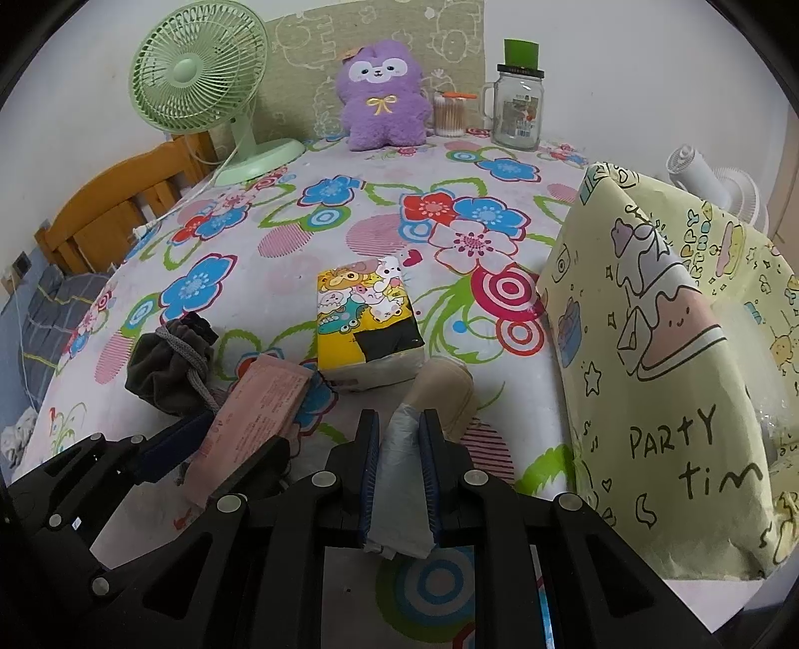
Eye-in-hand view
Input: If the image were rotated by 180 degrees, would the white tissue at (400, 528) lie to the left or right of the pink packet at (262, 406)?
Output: left
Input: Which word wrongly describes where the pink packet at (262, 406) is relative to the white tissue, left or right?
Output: right
